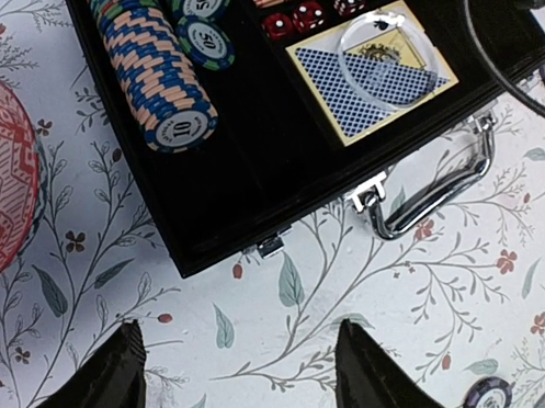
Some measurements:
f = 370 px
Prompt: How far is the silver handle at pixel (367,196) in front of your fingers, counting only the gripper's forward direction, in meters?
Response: Close to 0.095m.

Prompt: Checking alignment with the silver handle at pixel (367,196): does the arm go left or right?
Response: Pretty sure it's right.

